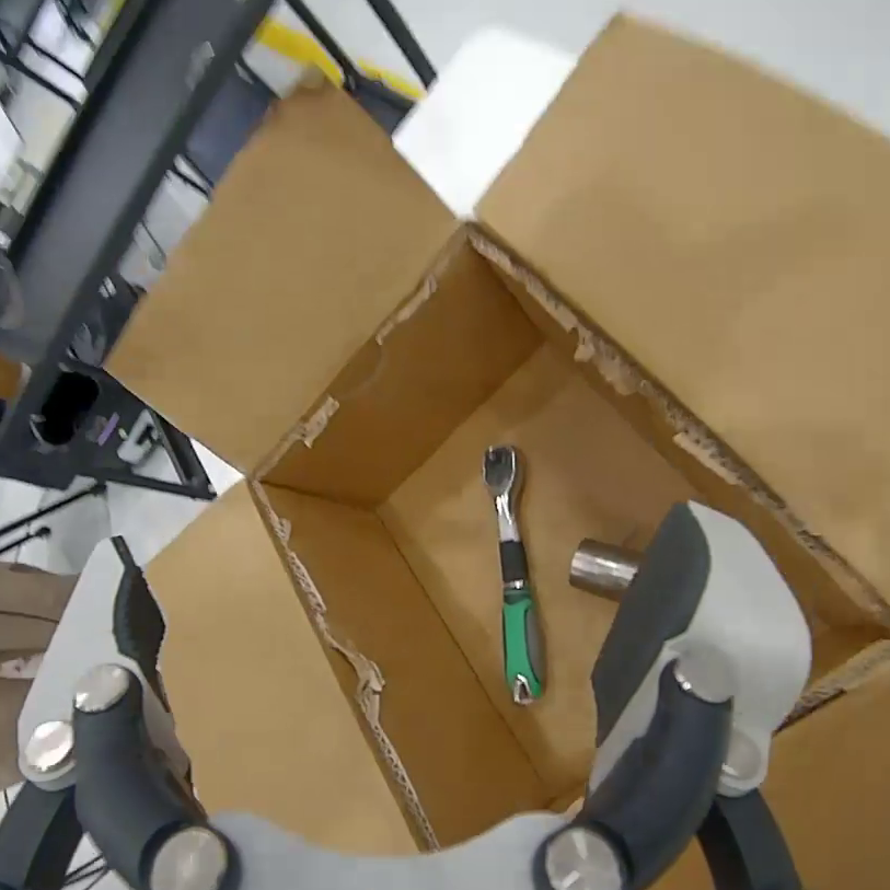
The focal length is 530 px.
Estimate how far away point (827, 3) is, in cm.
91.6
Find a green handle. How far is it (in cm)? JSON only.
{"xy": [521, 623], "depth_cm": 39.3}
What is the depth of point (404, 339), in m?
0.36
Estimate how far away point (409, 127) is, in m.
0.59
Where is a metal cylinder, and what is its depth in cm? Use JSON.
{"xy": [604, 570], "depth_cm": 35.6}
